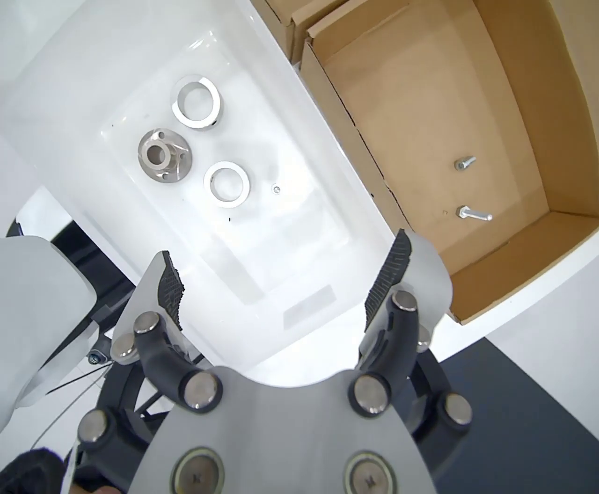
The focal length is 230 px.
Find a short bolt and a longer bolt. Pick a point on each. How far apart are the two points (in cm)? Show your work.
Short bolt: pixel (464, 163), depth ≈ 24.1 cm
Longer bolt: pixel (474, 214), depth ≈ 24.5 cm
Difference across the image ≈ 6.0 cm
Depth difference = 24.5 - 24.1 = 0.4 cm
Distance = √(difference across the image² + depth difference²) = √(6.0² + 0.4²) = 6.0 cm
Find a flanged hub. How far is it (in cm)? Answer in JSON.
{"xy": [164, 155], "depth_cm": 22.7}
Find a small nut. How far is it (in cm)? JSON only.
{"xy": [277, 189], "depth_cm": 25.7}
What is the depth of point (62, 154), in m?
0.23
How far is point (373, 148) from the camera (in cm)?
24.4
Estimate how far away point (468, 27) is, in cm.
21.0
